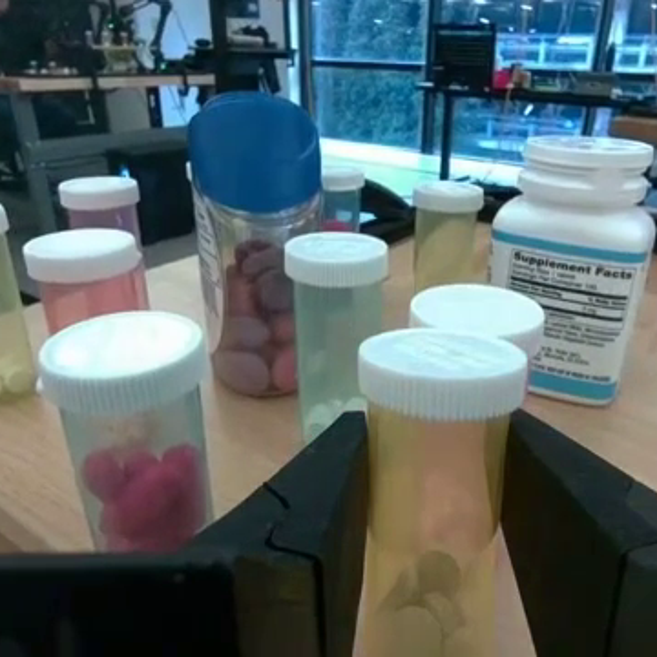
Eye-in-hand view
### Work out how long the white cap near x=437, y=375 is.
Approximately 0.025 m.

